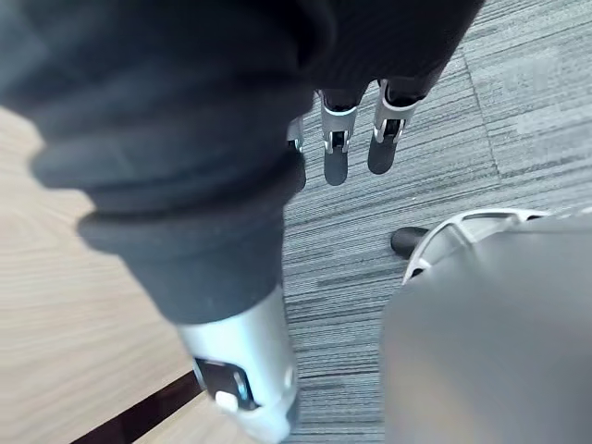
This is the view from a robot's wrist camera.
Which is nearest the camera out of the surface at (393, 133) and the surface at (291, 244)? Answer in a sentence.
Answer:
Looking at the surface at (393, 133) and the surface at (291, 244), the camera sits closer to the surface at (393, 133).
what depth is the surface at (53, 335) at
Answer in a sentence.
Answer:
From the viewpoint of this photo, the surface at (53, 335) is 30.1cm away.
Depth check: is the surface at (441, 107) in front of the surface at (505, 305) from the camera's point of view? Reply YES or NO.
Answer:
NO
